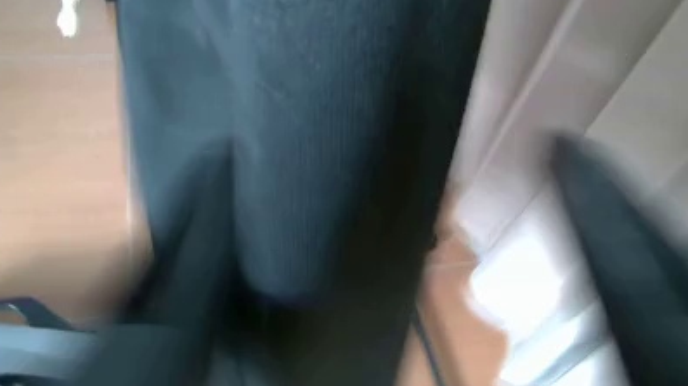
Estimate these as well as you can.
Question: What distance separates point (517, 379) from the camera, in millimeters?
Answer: about 1180 millimeters

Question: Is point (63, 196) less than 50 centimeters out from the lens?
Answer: no

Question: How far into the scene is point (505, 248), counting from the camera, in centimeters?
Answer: about 117.2 centimeters

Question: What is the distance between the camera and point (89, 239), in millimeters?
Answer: about 1228 millimeters

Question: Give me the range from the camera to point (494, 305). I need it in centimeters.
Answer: about 128.2 centimeters

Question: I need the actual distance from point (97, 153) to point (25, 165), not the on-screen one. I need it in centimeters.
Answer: about 16.0 centimeters

